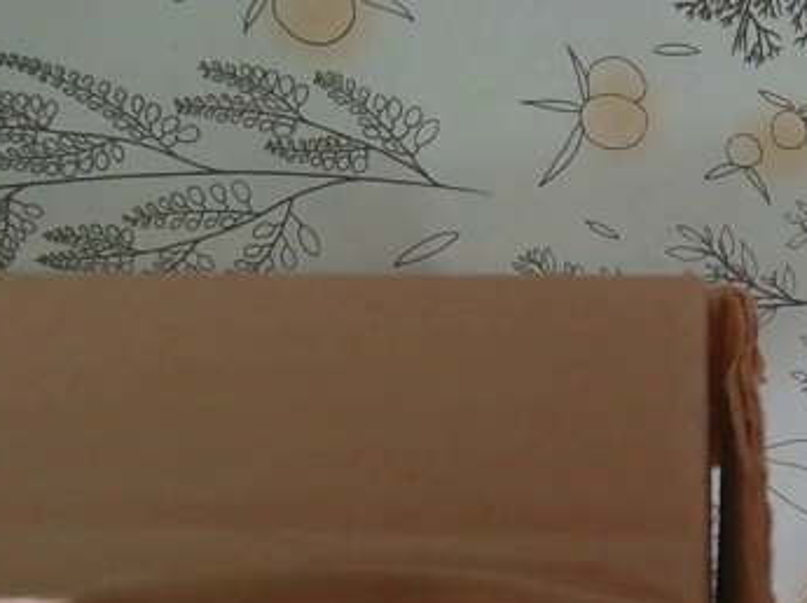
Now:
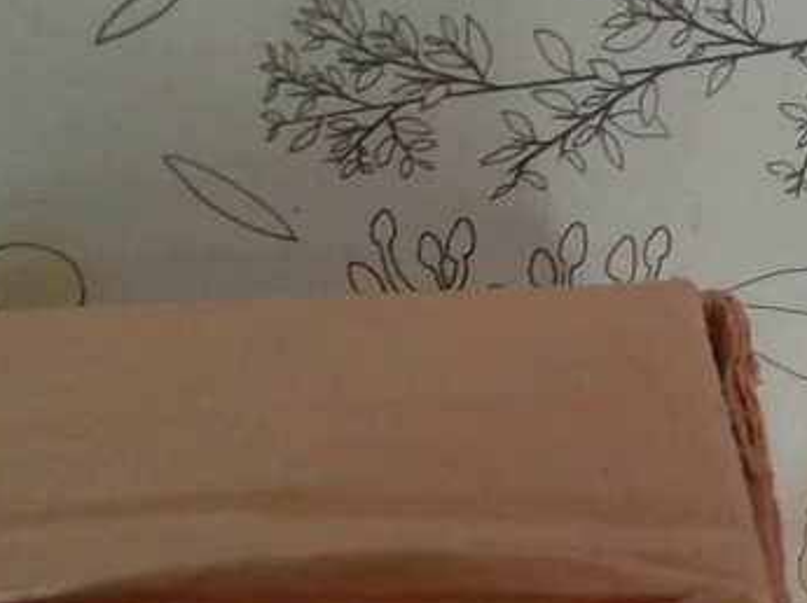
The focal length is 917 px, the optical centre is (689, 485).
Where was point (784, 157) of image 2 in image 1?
[802, 369]
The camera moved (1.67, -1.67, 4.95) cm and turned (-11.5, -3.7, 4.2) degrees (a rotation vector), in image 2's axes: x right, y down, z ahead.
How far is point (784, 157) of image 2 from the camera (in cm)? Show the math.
Same point in image 1: (802, 369)
Lens distortion: small
With the camera's turn undone = (802, 369) rotated by (11.5, 3.7, -4.2) degrees = (853, 161)
Parallax in x = 853 − 784 = 69 px
Pixels from centre = 853 − 689 = 164 px
Depth = (focal length × move right − pixels from centre × move ahead) ÷ parallax = (917 × 1.67 − 164 × 4.95) ÷ 69 = (1531.39 − 811.8) ÷ 69 = 719.59 ÷ 69 = 10.4 cm
